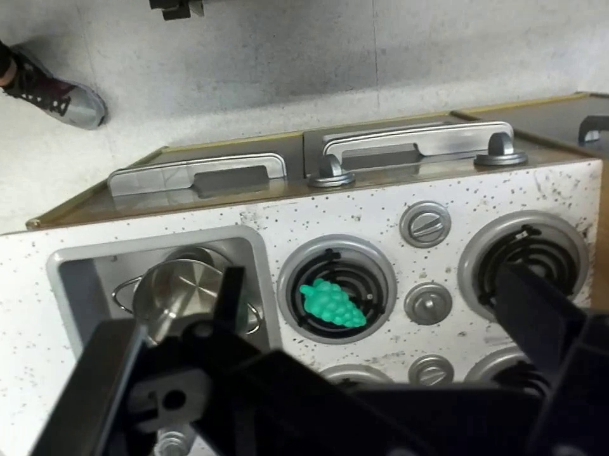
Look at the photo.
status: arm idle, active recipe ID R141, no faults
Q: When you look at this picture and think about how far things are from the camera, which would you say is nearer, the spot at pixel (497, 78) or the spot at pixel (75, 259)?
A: The spot at pixel (75, 259).
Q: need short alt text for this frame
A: Toy kitchen seen from a robot gripper
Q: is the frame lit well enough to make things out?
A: Yes, well lit
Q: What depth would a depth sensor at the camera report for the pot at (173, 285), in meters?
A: Roughly 0.555 m.
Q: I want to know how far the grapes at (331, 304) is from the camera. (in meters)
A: Roughly 0.475 m.
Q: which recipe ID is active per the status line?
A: The active recipe ID is R141.
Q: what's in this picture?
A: A top-down view of a toy kitchen counter with a metal pot in the sink and a green toy bunch of grapes on a stove burner, with black gripper parts in the foreground.
